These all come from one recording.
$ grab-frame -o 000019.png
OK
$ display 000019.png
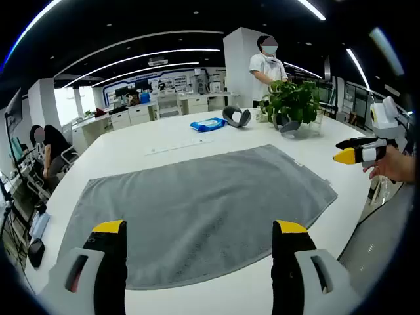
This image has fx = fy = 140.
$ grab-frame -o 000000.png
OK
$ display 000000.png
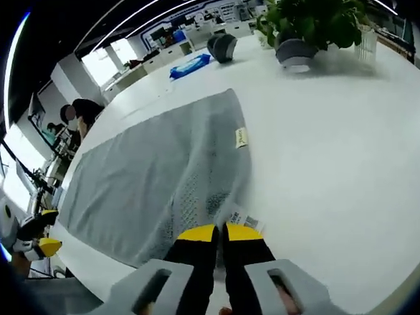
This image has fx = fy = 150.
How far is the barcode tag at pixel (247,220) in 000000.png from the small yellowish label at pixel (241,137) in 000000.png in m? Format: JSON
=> {"value_m": 0.122}
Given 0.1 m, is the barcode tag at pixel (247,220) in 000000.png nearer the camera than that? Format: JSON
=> {"value": false}
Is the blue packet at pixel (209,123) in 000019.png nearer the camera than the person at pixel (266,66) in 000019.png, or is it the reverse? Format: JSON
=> {"value": "blue packet"}
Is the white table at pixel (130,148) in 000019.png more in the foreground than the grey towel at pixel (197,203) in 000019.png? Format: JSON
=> {"value": false}
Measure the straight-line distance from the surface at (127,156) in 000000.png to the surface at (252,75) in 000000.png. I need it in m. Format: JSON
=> {"value_m": 0.357}
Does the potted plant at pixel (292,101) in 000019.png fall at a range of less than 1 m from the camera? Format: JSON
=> {"value": true}
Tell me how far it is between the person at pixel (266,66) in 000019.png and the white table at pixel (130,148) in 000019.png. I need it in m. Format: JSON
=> {"value_m": 1.642}
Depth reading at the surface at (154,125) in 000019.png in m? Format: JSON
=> {"value_m": 0.876}
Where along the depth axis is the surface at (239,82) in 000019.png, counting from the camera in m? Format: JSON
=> {"value_m": 2.951}
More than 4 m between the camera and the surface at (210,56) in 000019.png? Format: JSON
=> {"value": true}
